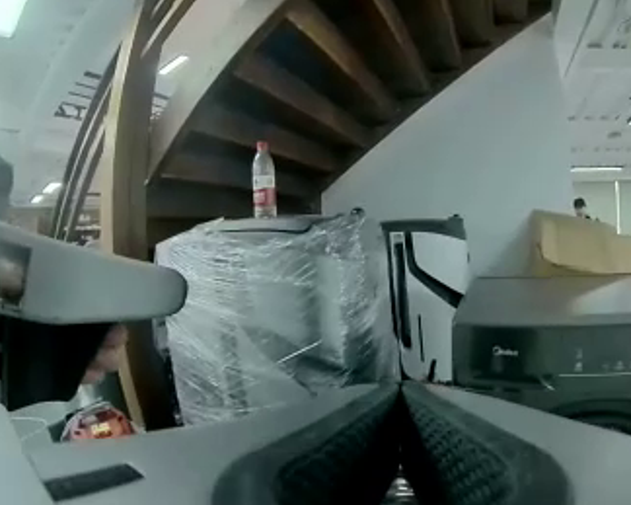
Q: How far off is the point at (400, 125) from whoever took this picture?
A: Approximately 1.84 metres.
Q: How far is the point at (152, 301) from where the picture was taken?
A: Approximately 0.14 metres.
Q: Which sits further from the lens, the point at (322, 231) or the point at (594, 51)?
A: The point at (594, 51).
